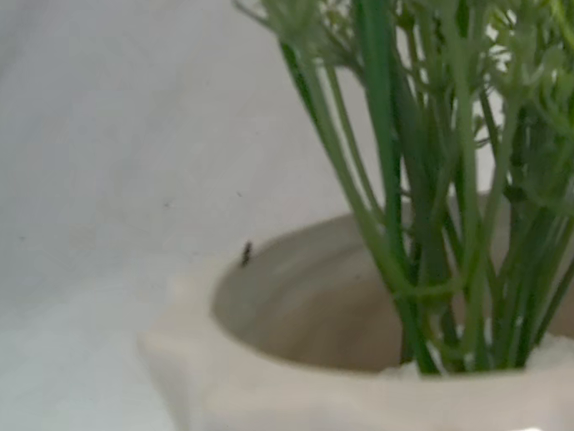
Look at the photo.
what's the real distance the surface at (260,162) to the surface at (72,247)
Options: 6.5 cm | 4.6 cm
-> 4.6 cm
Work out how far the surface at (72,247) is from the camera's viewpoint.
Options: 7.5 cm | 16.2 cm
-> 16.2 cm
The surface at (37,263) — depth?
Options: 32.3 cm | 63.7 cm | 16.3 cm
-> 16.3 cm
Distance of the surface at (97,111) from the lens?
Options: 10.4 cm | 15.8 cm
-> 15.8 cm
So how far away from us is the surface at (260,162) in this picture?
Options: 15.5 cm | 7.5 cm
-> 15.5 cm
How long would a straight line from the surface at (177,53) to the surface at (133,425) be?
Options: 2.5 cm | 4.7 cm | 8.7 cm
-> 8.7 cm
